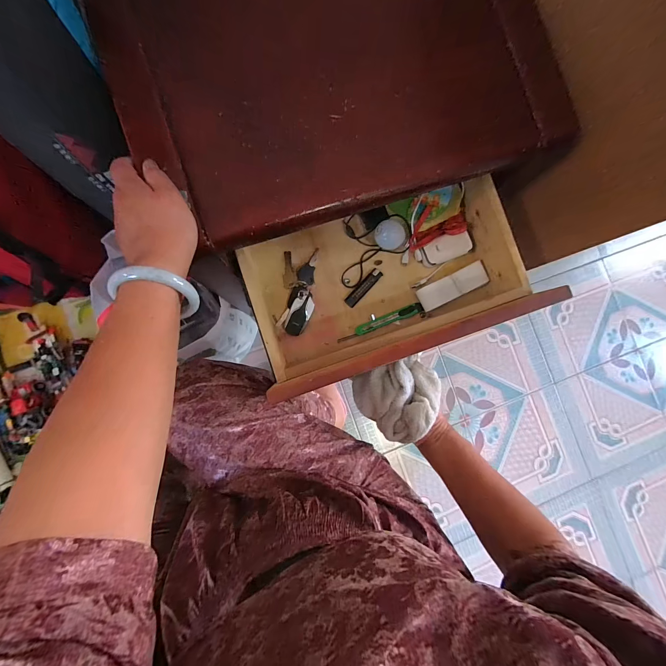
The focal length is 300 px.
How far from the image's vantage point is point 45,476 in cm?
17.7

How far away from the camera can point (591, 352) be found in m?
0.90

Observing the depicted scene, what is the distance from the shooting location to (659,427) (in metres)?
0.90

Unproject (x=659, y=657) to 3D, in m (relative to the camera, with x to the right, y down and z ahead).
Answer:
(0.168, 0.167, 0.152)

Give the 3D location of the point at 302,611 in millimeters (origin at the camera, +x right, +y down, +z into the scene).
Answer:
(-19, 179, 191)

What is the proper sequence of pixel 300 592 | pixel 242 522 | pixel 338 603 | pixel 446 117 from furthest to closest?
pixel 446 117
pixel 242 522
pixel 300 592
pixel 338 603

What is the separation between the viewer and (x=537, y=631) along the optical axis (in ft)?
0.51

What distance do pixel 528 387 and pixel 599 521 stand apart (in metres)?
0.42

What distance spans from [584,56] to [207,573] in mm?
826

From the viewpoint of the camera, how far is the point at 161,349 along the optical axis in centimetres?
25.1

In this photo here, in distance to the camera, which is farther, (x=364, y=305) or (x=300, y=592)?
(x=364, y=305)

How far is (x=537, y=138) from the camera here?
37.3 cm

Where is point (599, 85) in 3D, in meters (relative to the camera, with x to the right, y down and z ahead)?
(0.385, -0.357, 0.428)

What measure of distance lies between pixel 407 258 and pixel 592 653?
457mm

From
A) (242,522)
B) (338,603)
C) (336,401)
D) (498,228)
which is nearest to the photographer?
(338,603)

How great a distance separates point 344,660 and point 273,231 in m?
0.35

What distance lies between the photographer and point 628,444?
0.88m

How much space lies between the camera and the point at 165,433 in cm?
24.5

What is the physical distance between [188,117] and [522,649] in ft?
1.67

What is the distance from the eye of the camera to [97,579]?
0.17 metres

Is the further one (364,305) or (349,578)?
(364,305)

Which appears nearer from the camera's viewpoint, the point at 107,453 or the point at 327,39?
the point at 107,453

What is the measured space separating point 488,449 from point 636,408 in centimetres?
48.8
